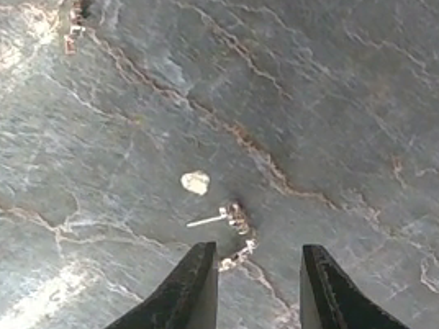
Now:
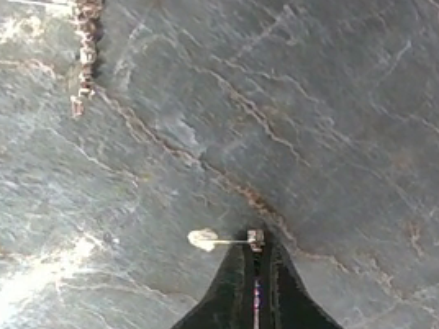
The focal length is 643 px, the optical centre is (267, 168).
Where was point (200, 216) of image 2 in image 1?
[192, 158]
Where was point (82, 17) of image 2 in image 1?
out of view
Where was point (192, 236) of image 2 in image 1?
[185, 179]
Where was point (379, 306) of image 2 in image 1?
[369, 245]
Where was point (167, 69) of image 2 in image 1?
[152, 6]
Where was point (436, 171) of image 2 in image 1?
[412, 98]
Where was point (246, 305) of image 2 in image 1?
on the gripper
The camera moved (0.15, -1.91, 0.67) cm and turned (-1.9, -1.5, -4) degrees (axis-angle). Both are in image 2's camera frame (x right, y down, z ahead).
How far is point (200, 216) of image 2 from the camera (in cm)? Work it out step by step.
In image 1: (192, 158)
Lens distortion: small
Corrected for the turn = (192, 158) rotated by (1.9, 1.5, 4) degrees = (211, 132)
Shift in y = 132 - 216 = -84 px
Pixels from centre = 132 - 168 = -36 px
Depth = (focal length * move down - pixels from centre * move ahead) / shift = (643 * (-1.91) - (-36) * 0.67) / (-84) = (-1228.13 - (-24.12)) / (-84) = -1204.01 / (-84) = 14.3 cm
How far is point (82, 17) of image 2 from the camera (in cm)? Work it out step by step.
In image 1: out of view, so can't triangulate
Depth by eye ≈ 10.7 cm
